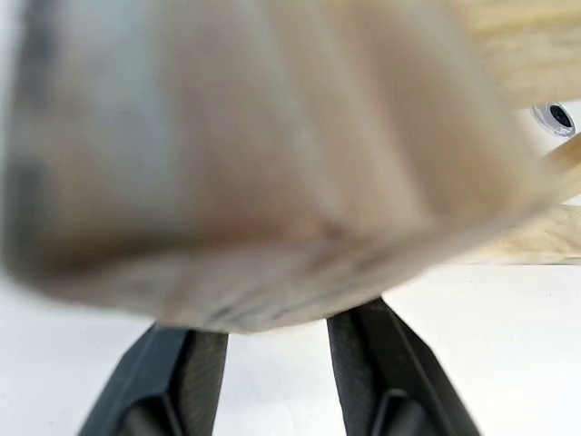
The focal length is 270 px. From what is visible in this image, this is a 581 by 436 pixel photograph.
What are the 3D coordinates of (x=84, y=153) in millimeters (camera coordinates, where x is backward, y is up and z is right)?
(-77, 24, -56)

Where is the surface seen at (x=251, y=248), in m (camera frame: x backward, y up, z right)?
(-0.067, -0.002, -0.009)

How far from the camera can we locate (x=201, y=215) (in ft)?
0.204

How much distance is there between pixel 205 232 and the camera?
6.2cm

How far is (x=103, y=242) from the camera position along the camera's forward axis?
67 millimetres

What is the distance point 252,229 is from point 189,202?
0.016 m

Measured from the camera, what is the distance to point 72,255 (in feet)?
0.255

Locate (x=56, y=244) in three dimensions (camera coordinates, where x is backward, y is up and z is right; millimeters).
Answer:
(-83, -1, -69)

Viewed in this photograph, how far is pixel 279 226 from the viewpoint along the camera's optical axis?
0.203 feet

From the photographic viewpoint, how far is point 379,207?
0.251 ft

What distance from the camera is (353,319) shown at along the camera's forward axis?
69mm

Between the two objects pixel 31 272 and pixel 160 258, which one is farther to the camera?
pixel 31 272

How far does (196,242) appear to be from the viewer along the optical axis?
0.202ft

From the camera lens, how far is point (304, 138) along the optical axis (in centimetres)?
7.2

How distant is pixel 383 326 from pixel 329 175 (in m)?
0.039

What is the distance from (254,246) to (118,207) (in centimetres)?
3.5

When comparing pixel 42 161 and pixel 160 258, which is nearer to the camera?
pixel 160 258

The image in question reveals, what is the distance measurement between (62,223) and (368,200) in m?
0.088

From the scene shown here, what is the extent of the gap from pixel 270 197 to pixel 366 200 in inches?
1.08
